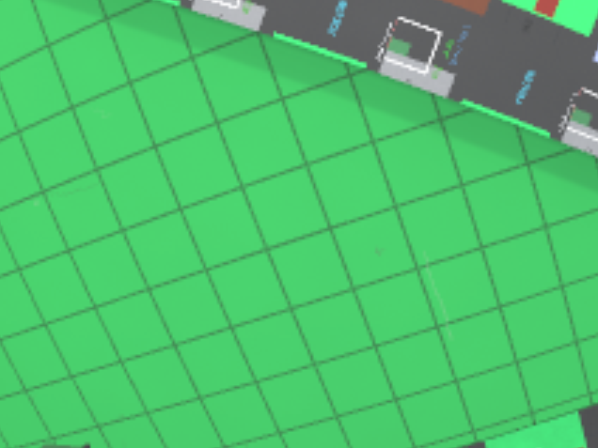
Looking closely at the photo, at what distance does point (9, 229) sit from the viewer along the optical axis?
222mm

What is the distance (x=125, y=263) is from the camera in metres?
0.221

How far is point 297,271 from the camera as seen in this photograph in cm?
21.6

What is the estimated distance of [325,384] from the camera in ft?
0.739

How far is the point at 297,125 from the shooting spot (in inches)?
8.03

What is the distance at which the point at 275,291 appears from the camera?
0.218m
